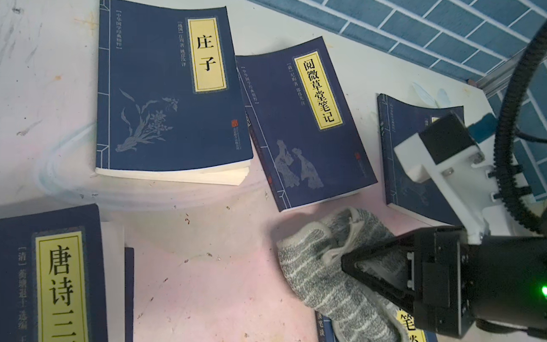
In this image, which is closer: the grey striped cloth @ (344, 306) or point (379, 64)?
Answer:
grey striped cloth @ (344, 306)
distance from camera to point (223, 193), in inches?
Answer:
10.5
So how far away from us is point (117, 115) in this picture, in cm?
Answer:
23.5
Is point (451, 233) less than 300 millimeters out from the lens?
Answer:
yes
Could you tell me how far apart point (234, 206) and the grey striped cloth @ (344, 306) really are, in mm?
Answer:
128
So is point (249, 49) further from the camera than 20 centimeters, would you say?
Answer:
yes
